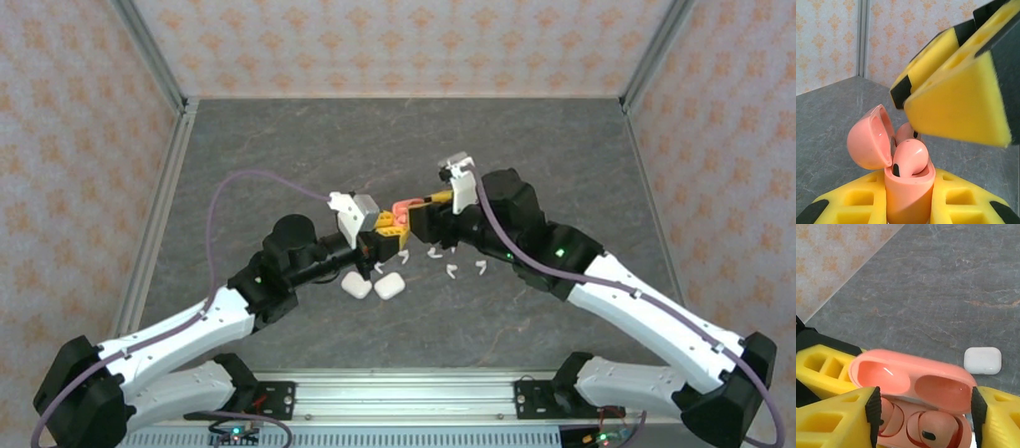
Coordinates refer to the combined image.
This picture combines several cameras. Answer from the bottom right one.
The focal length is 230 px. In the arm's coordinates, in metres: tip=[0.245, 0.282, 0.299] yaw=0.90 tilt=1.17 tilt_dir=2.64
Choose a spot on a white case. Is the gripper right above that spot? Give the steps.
White case: pixel (982, 360)
Spot straight below the gripper: (936, 406)
Offset right in the image ≈ -0.004 m
Offset up in the image ≈ 0.141 m
Image right, in the arm's axes = (cos(yaw), sin(yaw)) = (cos(0.90), sin(0.90)) = (0.622, 0.783)
Image up, in the arm's axes = (-sin(yaw), cos(yaw)) = (-0.783, 0.622)
Move = offset right × image right + offset up × image up = -0.004 × (0.622, 0.783) + 0.141 × (-0.783, 0.622) = (-0.113, 0.085) m
Goal = tip + move = (0.245, 0.282) + (-0.113, 0.085) = (0.132, 0.367) m
Length of the move = √((-0.113)² + 0.085²) = 0.141 m
Lined up (within 0.02 m)? 0.141 ≥ 0.02, so no
